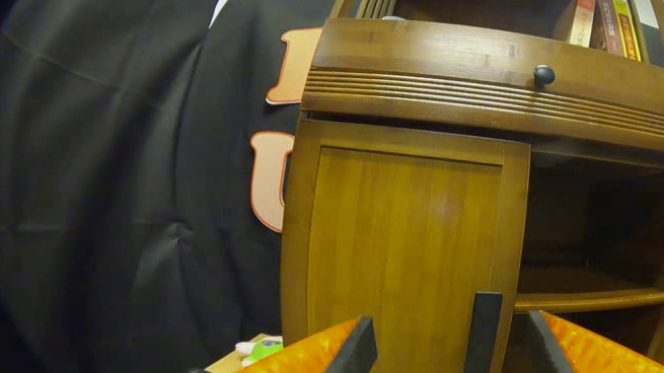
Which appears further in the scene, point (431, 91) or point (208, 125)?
point (208, 125)

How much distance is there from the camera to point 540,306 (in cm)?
30.4

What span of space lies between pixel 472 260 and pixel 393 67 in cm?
27.5

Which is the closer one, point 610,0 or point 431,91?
point 431,91

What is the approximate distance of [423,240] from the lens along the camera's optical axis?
35.1 centimetres

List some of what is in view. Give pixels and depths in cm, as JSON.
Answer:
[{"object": "shoe cabinet", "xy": [500, 189], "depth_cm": 32.8}, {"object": "round knob", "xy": [543, 74], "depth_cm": 29.3}]

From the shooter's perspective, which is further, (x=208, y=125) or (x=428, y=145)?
(x=208, y=125)

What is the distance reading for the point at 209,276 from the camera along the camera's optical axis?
0.969 m

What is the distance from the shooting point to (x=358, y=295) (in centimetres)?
37.1

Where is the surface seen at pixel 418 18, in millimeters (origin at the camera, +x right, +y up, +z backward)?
(206, 538, -782)

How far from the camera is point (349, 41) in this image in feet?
1.234

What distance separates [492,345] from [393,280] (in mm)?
149

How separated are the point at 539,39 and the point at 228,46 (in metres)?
1.031

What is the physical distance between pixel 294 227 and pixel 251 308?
0.762 meters

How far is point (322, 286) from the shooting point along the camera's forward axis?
1.255 ft

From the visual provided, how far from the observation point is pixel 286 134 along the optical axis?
0.949m

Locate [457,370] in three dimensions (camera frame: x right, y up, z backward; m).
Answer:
(0.137, -0.277, -0.338)

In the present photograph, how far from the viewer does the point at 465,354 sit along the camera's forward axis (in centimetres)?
33.5
